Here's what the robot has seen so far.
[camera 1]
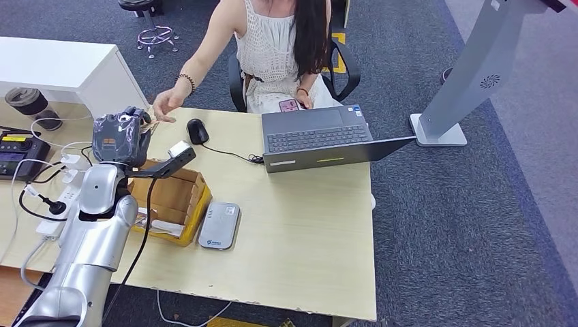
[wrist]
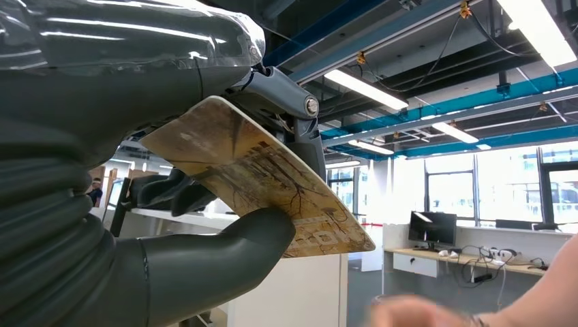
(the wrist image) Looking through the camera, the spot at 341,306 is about 487 millimetres away.
